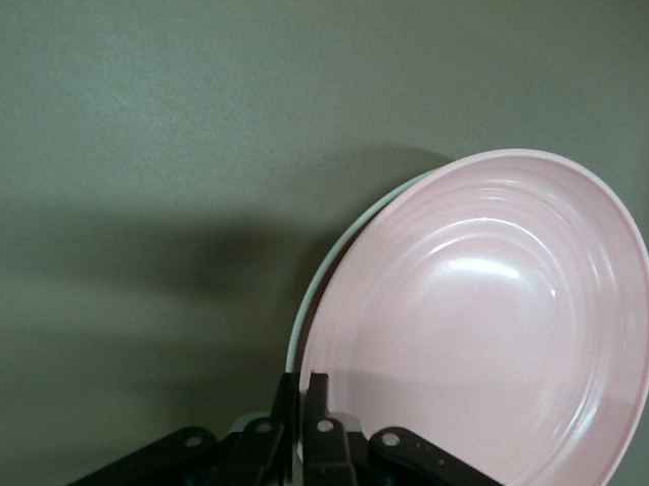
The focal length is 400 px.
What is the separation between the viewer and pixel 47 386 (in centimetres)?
16.4

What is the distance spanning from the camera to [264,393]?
0.191 meters

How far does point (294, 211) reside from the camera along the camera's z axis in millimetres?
182

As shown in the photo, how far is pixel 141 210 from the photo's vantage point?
16.4 cm

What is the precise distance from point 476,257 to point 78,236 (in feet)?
0.571

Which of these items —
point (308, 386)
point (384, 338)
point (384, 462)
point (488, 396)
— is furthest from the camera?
point (488, 396)

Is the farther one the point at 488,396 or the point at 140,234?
the point at 488,396

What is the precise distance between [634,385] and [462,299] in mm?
109

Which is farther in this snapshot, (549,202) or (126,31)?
(549,202)

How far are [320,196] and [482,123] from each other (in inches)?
3.70

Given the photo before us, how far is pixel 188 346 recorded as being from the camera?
17.8 centimetres

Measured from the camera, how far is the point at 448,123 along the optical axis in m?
0.197

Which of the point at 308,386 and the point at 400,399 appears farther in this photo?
the point at 400,399

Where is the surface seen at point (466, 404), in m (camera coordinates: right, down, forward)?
(0.071, 0.081, 0.196)

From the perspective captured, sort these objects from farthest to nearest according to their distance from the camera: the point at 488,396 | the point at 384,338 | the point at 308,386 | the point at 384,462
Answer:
the point at 488,396
the point at 384,338
the point at 308,386
the point at 384,462

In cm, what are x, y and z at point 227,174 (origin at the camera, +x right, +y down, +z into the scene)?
(-4.2, -3.0, 17.1)

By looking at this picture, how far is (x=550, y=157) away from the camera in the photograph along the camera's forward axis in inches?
6.48

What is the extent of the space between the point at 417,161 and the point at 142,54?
0.421 ft

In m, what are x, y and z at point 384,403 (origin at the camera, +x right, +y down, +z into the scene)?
(0.028, 0.074, 0.179)

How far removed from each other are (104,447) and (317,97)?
0.598 ft

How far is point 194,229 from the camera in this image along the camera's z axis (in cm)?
17.1

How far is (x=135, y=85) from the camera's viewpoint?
15.7 centimetres
